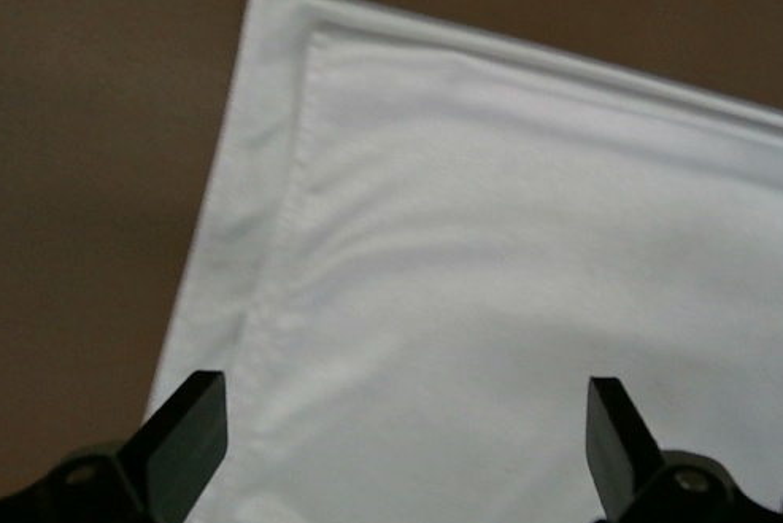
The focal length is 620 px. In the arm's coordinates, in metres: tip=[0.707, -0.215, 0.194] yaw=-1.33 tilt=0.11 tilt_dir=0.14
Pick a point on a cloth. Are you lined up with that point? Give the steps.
Cloth: at (461, 221)
Where the gripper would land: (425, 287)
Offset right in the image ≈ 0.021 m
Offset up in the image ≈ 0.038 m
Image right, in the arm's axes = (cos(yaw), sin(yaw)) = (cos(-1.33), sin(-1.33)) = (0.238, -0.971)
Image up, in the arm's axes = (-sin(yaw), cos(yaw)) = (0.971, 0.238)
Move = offset right × image right + offset up × image up = 0.021 × (0.238, -0.971) + 0.038 × (0.971, 0.238) = (0.042, -0.011) m
New position = tip + move = (0.707, -0.215) + (0.042, -0.011) = (0.749, -0.226) m
Distance to move = √(0.042² + (-0.011)²) = 0.043 m
Lined up (within 0.02 m)? 0.043 ≥ 0.02, so no
